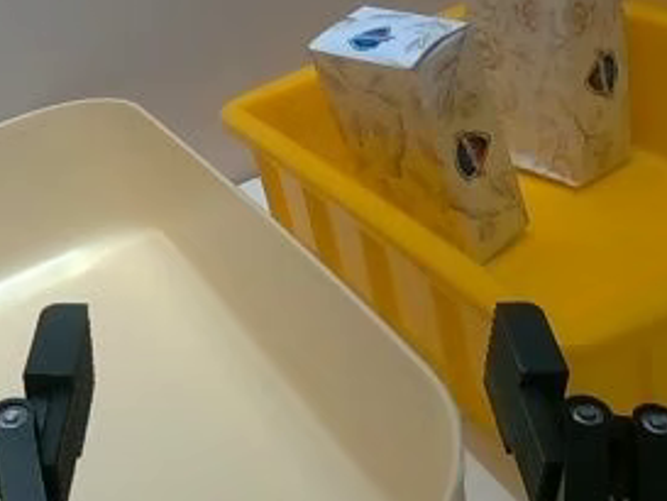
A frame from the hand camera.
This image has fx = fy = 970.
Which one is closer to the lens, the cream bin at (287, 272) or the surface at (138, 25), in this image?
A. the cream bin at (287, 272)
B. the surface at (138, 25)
A
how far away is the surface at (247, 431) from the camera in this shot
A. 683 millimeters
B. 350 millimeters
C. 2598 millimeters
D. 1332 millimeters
B
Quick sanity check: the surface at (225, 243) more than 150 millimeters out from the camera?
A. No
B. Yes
B
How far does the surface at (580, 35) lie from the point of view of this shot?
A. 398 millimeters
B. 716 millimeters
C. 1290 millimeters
A
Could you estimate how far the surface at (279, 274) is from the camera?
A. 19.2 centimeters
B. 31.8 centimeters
B
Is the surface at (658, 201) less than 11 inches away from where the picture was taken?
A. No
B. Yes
A
